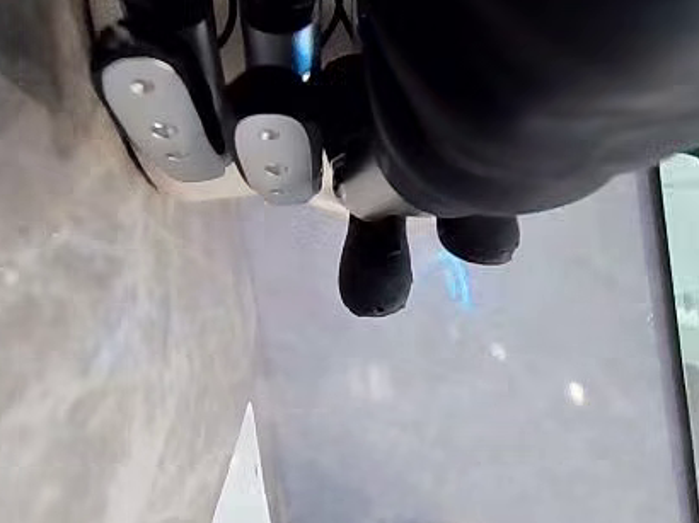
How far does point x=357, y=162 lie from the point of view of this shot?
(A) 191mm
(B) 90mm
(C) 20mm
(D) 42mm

B

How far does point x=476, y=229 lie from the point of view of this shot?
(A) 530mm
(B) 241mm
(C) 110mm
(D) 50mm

C

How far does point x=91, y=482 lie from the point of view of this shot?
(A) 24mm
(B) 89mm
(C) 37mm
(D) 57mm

B

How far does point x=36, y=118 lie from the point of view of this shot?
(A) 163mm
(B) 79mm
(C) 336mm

B

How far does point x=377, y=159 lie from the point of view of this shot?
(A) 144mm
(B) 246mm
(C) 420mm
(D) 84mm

D

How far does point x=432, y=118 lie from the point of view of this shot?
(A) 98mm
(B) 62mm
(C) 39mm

B

